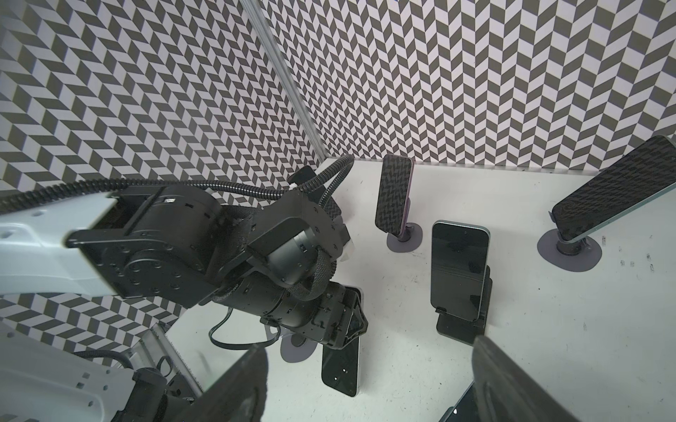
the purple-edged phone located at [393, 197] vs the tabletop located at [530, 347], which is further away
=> the purple-edged phone
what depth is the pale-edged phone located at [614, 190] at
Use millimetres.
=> 302 millimetres
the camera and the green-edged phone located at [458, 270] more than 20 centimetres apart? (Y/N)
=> Y
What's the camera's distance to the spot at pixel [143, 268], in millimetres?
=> 166 millimetres
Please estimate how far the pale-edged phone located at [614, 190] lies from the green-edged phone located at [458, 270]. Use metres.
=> 0.219 metres
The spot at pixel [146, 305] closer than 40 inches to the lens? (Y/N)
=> Y
